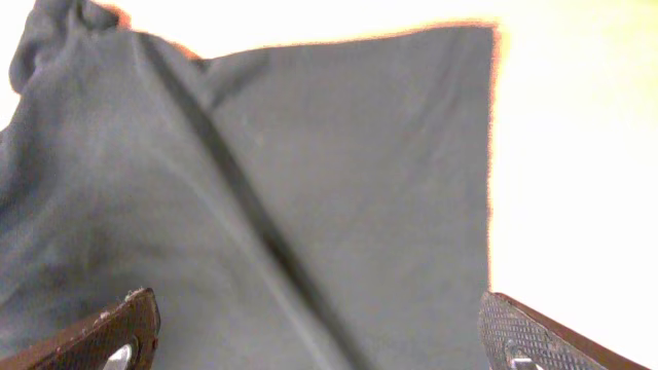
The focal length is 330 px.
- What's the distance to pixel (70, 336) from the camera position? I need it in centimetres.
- The depth is 6.4 cm.
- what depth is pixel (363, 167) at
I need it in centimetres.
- It's roughly 25.5 cm from the lens.
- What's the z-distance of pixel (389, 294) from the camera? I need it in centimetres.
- Looks like 24.1 cm.
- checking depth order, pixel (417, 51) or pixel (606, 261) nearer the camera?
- The closer one is pixel (606, 261).
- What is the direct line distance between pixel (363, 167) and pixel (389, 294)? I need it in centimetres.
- 9.6 cm
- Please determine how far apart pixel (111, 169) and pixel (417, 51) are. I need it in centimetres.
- Straight line: 30.3 cm.
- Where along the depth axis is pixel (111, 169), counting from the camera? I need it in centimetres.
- Somewhere near 32.6 cm.
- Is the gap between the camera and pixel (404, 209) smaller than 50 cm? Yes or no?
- Yes.
